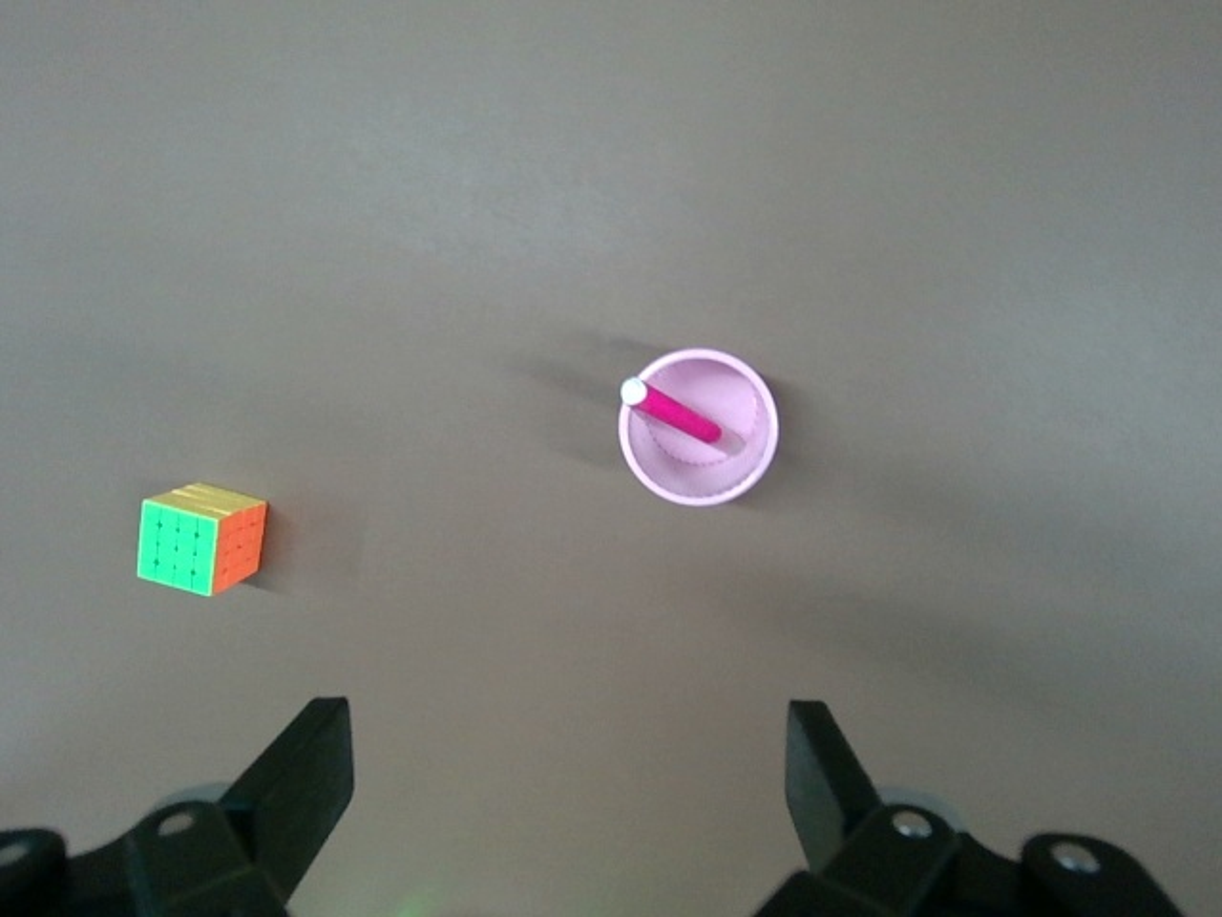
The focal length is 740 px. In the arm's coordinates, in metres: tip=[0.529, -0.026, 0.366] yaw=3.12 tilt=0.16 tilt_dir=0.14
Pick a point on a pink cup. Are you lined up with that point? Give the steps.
Pink cup: pixel (684, 469)
Going straight down, the gripper lands at: (681, 494)
Offset right in the picture ~ 0.004 m
Offset up in the picture ~ 0.022 m
Picture right, in the arm's axes = (cos(yaw), sin(yaw)) = (cos(3.12), sin(3.12)) = (-1.000, 0.022)
Picture up, in the arm's axes = (-sin(yaw), cos(yaw)) = (-0.022, -1.000)
Move = offset right * picture right + offset up * picture up = 0.004 * (-1.000, 0.022) + 0.022 * (-0.022, -1.000) = (-0.004, -0.022) m
Target = tip + move = (0.529, -0.026) + (-0.004, -0.022) = (0.525, -0.048) m
Length of the move = sqrt((-0.004)**2 + (-0.022)**2) = 0.022 m
Lined up (within 0.02 m)? 0.022 >= 0.02, so no
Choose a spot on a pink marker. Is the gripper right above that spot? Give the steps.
Pink marker: pixel (638, 392)
Going straight down, the gripper lands at: (681, 494)
Offset right in the picture ~ -0.016 m
Offset up in the picture ~ 0.075 m
Picture right, in the arm's axes = (cos(yaw), sin(yaw)) = (cos(3.12), sin(3.12)) = (-1.000, 0.022)
Picture up, in the arm's axes = (-sin(yaw), cos(yaw)) = (-0.022, -1.000)
Move = offset right * picture right + offset up * picture up = -0.016 * (-1.000, 0.022) + 0.075 * (-0.022, -1.000) = (0.014, -0.075) m
Target = tip + move = (0.529, -0.026) + (0.014, -0.075) = (0.543, -0.101) m
Length of the move = sqrt(0.014**2 + (-0.075)**2) = 0.076 m
Lined up (within 0.02 m)? 0.076 >= 0.02, so no
